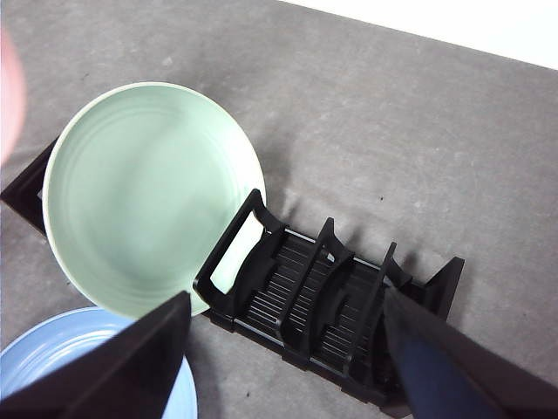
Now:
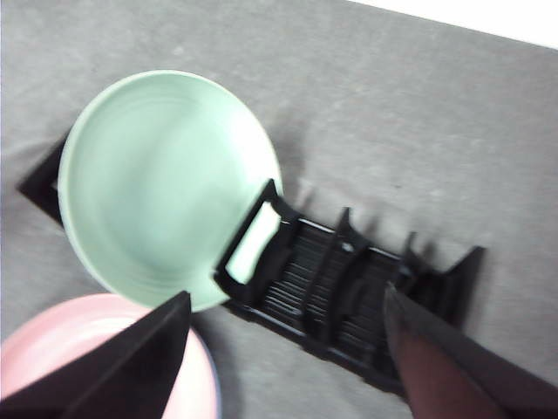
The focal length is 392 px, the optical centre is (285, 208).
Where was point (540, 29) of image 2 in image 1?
[521, 45]
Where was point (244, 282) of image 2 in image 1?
[227, 292]
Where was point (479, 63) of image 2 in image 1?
[461, 78]
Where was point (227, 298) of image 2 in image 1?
[210, 307]
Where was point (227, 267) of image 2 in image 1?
[211, 277]
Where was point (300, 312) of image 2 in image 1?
[282, 323]
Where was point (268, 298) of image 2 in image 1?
[250, 308]
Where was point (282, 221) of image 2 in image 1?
[267, 231]
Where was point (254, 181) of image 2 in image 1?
[240, 191]
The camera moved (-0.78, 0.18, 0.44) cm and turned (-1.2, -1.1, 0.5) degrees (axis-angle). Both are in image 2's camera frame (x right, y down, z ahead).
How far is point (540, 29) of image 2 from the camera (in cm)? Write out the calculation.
Same point in image 1: (521, 45)
Lens distortion: small
Corrected for the turn = (521, 45) rotated by (1.2, 1.1, -0.5) degrees = (532, 31)
Parallax in x = 532 - 540 = -8 px, too small to triangulate
Depth by eye ≈ 51.9 cm
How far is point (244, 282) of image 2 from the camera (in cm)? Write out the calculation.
Same point in image 1: (227, 292)
Lens distortion: small
Corrected for the turn = (227, 292) rotated by (1.2, 1.1, -0.5) degrees = (236, 284)
Parallax in x = 236 - 244 = -8 px, too small to triangulate
Depth by eye ≈ 36.2 cm
